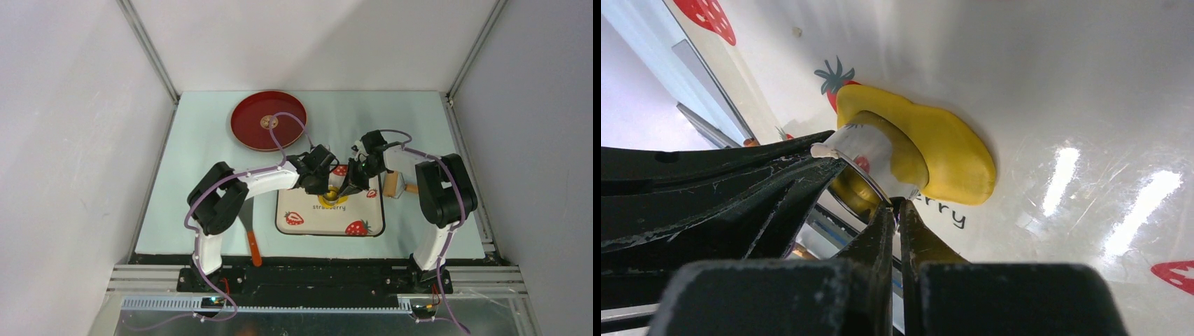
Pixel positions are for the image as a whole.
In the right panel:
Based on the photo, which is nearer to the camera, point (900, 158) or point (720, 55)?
point (900, 158)

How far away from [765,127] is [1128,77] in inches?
12.01

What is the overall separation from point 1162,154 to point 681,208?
15.6cm

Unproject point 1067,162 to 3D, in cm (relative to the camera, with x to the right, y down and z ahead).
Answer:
(5.4, -0.2, 9.7)

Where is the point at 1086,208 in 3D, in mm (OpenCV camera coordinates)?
(66, 14, 106)

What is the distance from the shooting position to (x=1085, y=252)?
12.3cm

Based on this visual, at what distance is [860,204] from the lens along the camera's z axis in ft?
0.569

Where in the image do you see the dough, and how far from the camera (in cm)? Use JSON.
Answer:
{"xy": [952, 154], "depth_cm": 12.8}

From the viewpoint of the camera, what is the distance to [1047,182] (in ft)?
0.357

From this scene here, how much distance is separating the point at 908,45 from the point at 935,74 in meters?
0.014

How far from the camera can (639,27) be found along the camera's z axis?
14.56 inches

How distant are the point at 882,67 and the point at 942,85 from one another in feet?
0.095

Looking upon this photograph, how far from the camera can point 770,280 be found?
3.3 centimetres

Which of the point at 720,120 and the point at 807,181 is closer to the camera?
the point at 807,181

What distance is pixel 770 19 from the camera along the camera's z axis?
153 millimetres

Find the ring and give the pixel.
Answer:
(870, 150)

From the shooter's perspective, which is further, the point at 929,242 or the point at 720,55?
the point at 720,55

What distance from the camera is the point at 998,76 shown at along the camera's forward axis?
0.091 m

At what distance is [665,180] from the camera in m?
0.122
